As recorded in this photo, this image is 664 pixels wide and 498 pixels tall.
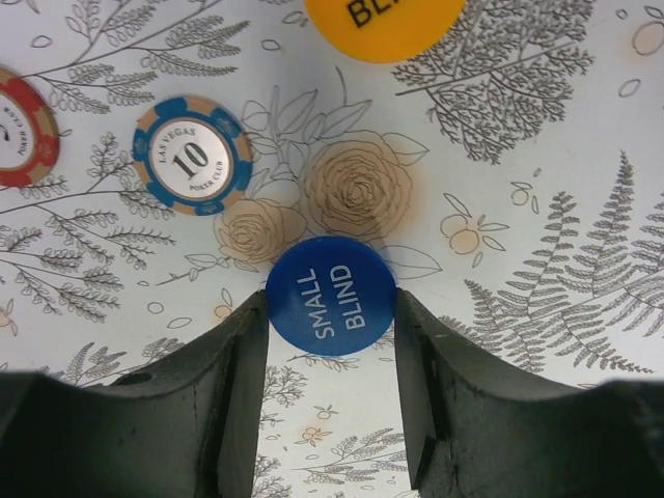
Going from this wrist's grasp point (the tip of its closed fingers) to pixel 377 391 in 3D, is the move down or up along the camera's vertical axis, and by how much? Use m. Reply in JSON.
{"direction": "down", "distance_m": 0.044}

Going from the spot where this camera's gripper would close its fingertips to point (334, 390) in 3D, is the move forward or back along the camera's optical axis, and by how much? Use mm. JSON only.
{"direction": "forward", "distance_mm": 35}

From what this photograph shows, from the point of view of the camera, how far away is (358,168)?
13.9 centimetres

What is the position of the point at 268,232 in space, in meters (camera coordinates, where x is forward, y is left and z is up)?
(0.150, 0.026, 0.006)

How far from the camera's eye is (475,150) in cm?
13.6

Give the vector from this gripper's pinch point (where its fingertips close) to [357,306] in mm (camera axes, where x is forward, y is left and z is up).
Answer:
(-3, -9, -1)

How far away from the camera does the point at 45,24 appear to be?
122mm

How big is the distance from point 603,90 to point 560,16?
0.03 metres

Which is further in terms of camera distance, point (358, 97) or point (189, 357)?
point (358, 97)

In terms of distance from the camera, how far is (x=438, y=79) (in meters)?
0.13

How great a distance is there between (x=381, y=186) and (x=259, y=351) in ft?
0.22

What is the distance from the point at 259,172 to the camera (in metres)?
0.14

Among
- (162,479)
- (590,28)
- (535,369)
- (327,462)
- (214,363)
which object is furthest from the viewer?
(327,462)

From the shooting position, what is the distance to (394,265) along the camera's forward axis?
15.5cm

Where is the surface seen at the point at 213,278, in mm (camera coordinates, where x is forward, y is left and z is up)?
(160, 49, -11)

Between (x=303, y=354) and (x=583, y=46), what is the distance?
0.15m

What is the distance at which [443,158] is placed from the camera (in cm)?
13.7

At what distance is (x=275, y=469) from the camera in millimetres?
209

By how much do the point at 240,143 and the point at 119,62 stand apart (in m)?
0.04

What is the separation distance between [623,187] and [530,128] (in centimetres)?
4.1

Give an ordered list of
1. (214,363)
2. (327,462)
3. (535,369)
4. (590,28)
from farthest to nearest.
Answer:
(327,462)
(535,369)
(590,28)
(214,363)

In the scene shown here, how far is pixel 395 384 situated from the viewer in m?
0.18

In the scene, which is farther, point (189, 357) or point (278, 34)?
point (278, 34)

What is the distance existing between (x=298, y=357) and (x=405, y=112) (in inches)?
4.27

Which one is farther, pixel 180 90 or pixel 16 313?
pixel 16 313

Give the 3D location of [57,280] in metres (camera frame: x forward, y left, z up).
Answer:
(0.161, 0.113, -0.012)

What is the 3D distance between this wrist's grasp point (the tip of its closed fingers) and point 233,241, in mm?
44
